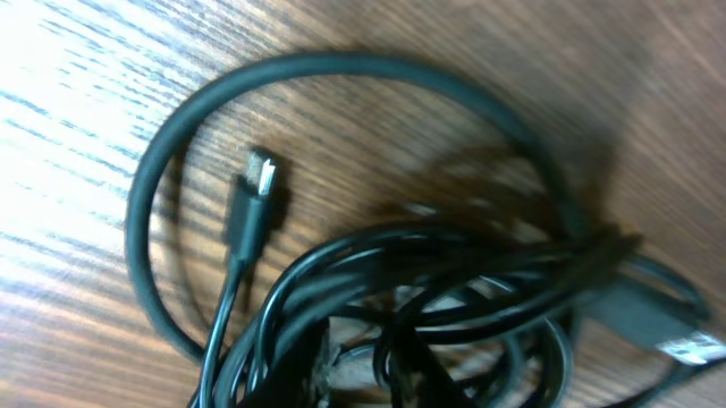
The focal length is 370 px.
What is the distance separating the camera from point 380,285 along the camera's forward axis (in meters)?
0.08

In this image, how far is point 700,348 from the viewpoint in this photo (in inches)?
4.79

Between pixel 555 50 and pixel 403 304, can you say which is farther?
pixel 403 304

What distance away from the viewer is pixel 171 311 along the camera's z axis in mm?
96

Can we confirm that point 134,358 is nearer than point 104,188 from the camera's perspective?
No

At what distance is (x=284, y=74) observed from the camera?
66mm

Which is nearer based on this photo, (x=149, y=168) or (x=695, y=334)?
(x=149, y=168)

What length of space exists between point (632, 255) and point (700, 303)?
0.143ft

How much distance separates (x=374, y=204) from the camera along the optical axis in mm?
84

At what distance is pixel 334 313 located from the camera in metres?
0.09

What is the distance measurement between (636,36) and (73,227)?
0.12 m

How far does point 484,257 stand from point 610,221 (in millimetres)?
37

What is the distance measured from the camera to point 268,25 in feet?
0.21

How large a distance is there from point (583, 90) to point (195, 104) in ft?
0.25

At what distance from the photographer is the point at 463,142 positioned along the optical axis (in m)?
0.08

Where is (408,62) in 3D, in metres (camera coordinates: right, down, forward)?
(0.008, -0.026, 0.067)

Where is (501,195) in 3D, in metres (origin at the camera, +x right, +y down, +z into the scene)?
(0.032, -0.002, 0.086)

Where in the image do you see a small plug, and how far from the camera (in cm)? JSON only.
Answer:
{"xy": [260, 180], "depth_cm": 7.5}
